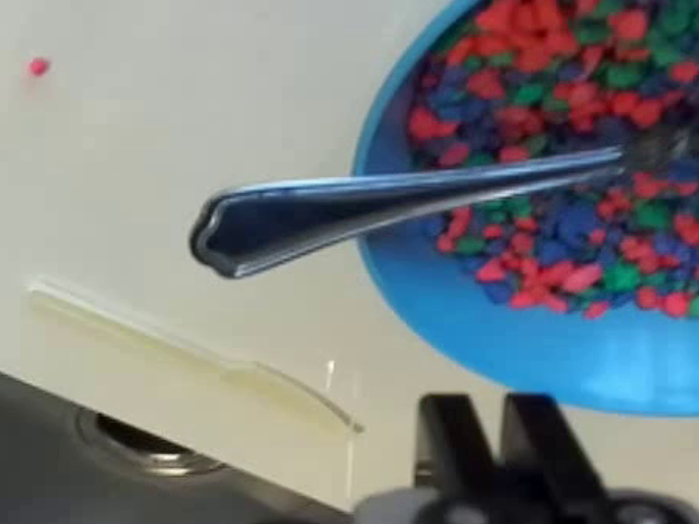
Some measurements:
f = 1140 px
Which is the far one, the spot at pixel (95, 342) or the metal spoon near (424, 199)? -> spot at pixel (95, 342)
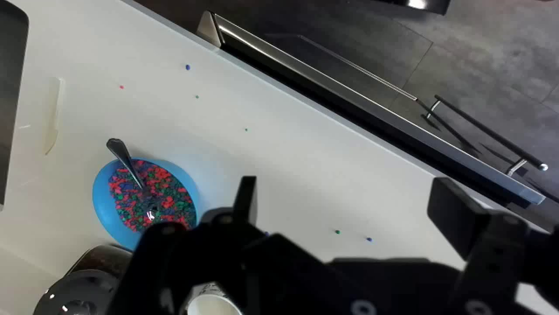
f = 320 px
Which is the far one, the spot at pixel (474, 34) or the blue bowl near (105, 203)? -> spot at pixel (474, 34)
